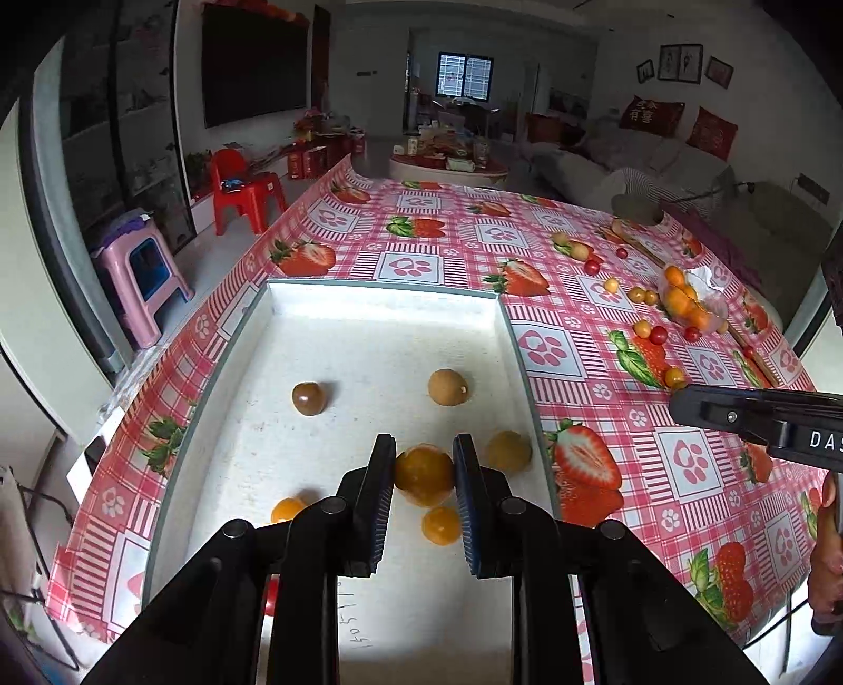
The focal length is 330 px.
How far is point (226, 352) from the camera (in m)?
0.200
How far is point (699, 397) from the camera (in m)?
0.125
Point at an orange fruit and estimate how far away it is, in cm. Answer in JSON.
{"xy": [422, 469], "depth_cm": 10.7}
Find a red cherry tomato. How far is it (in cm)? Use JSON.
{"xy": [659, 334], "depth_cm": 29.5}
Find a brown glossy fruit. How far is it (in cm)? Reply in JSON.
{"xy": [309, 398], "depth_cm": 19.6}
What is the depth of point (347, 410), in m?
0.214
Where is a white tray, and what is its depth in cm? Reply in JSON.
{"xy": [428, 624], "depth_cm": 12.4}
